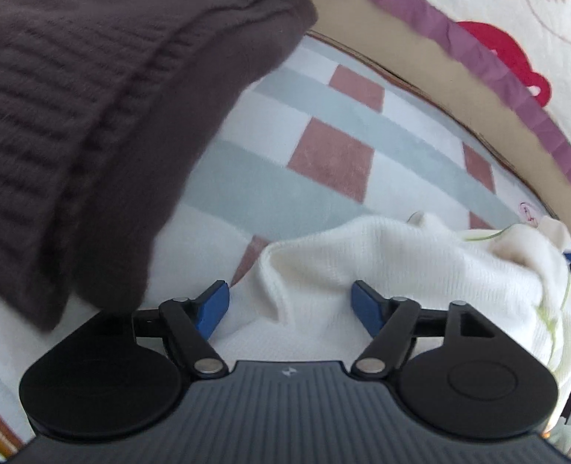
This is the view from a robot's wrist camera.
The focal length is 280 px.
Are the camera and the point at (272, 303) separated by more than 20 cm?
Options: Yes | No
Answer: No
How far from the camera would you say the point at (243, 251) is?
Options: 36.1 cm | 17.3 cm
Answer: 17.3 cm
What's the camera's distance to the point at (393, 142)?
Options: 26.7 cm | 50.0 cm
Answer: 26.7 cm
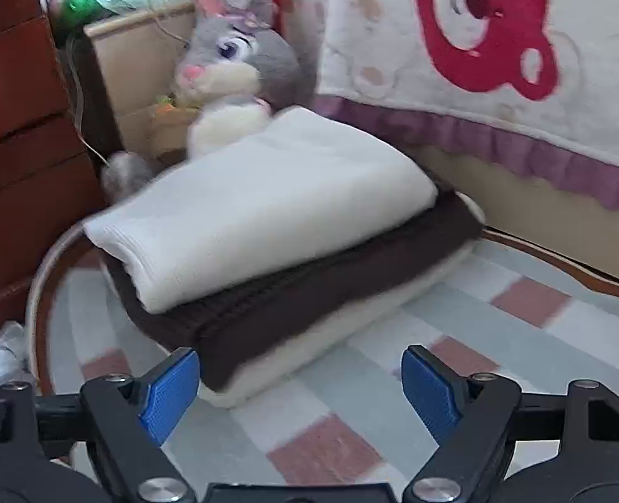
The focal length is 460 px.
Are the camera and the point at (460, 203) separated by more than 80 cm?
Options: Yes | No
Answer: No
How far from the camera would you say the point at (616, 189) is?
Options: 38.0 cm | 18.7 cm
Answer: 38.0 cm
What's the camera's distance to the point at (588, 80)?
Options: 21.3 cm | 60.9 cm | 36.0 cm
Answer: 36.0 cm
